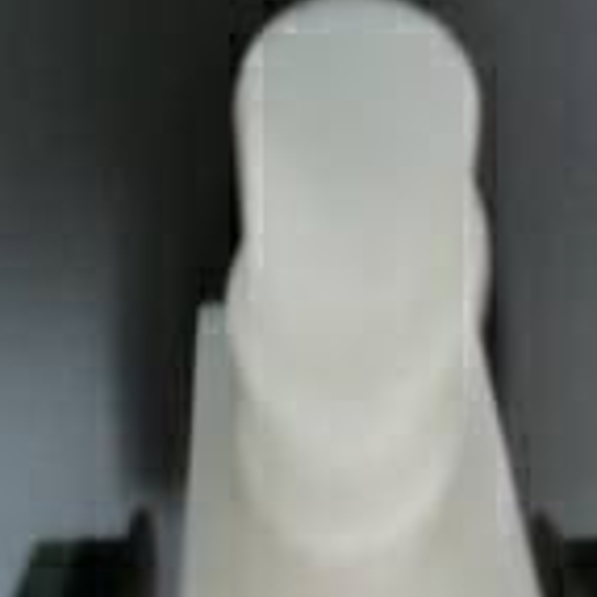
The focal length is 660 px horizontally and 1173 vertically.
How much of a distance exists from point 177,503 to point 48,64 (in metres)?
0.04

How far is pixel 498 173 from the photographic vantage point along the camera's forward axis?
0.298ft

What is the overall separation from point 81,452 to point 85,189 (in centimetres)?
2.3

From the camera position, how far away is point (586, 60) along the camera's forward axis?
8.5 cm

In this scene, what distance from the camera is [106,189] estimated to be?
3.57 inches

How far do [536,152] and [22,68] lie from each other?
0.226ft

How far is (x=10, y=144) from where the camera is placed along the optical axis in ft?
0.29

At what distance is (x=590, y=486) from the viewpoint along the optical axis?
103 millimetres

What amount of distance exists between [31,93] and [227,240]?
0.03 meters

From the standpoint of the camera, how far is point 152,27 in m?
0.09

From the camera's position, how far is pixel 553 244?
92mm

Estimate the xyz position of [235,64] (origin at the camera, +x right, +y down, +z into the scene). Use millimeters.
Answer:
(-8, -18, 87)

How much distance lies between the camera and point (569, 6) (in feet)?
0.28

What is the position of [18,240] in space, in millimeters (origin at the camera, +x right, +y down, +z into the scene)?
(-39, -5, 92)

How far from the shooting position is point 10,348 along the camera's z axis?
96 millimetres

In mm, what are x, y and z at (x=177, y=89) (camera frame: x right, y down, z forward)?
(-16, -16, 88)
